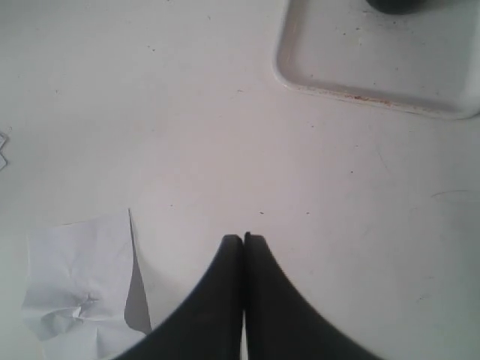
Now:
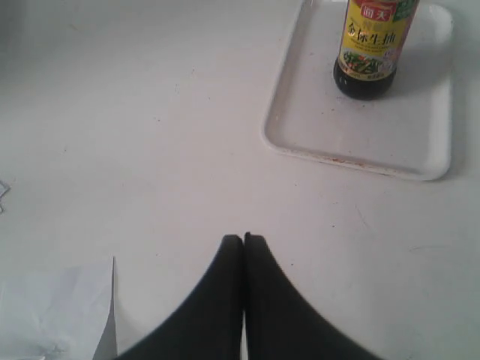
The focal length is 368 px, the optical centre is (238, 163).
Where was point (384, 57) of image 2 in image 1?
out of view
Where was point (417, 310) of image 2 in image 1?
[432, 259]
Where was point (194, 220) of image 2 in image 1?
[206, 169]
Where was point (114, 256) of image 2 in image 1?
[129, 208]
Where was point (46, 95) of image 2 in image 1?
[24, 22]
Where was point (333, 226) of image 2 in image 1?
[351, 172]
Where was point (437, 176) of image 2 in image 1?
[472, 113]
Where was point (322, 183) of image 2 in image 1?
[341, 124]
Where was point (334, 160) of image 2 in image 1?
[356, 97]
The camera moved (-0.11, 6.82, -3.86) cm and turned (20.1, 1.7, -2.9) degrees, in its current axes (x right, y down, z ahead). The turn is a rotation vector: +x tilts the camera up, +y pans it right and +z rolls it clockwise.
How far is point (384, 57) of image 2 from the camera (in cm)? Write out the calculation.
Same point in image 1: out of view, so can't triangulate
Estimated depth ≈ 36.1 cm
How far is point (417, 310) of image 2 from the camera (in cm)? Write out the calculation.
Same point in image 1: (432, 259)
Lens distortion: small
With the camera's turn undone = (432, 259) rotated by (-20.1, -1.7, 2.9) degrees = (442, 427)
Disparity in y = 427 − 310 = 117 px
Pixels from centre = 427 − 163 = 264 px
Depth = (focal length × move down − pixels from centre × move ahead) / disparity = (368 × 6.82 − 264 × (-3.86)) / 117 = (2509.76 − (-1019.04)) / 117 = 3528.8 / 117 = 30.2 cm
